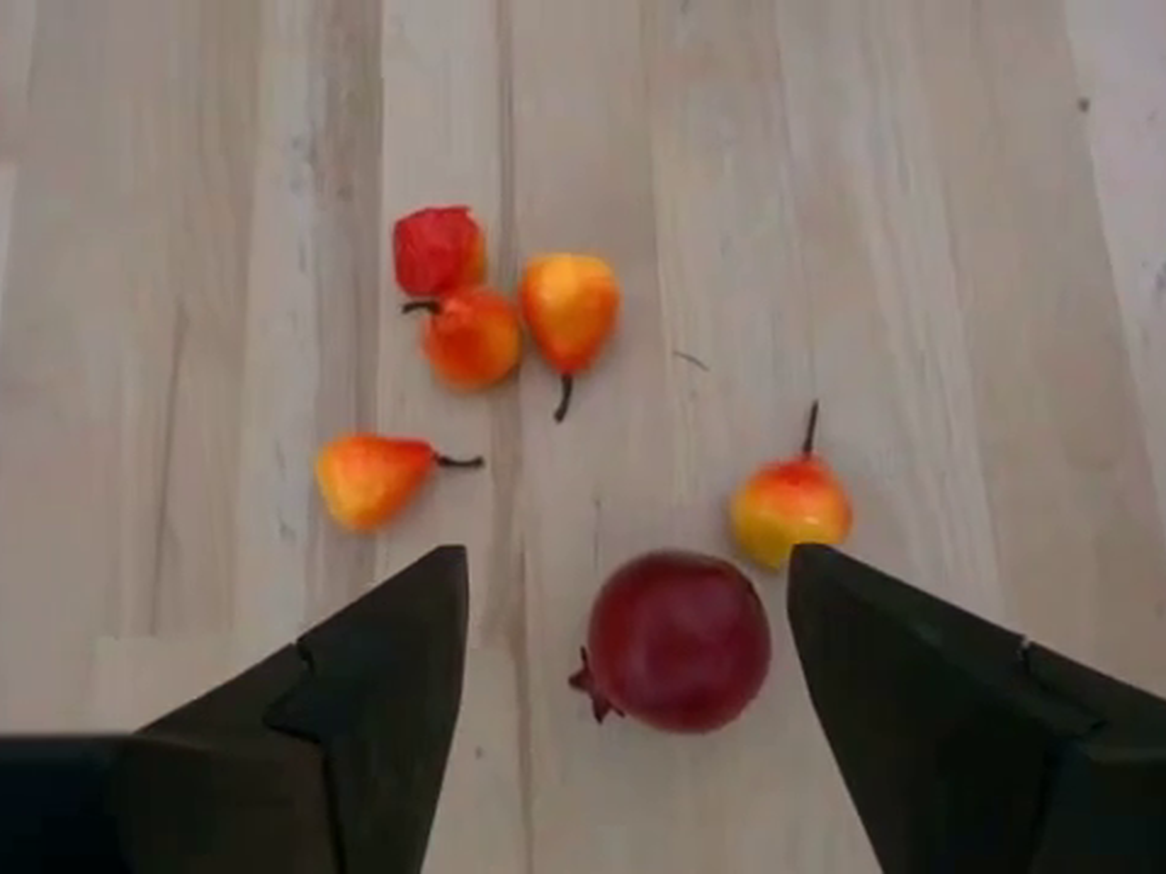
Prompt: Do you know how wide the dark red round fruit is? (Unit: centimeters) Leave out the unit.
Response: 4.4

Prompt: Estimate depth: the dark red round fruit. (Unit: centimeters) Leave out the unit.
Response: 19.1

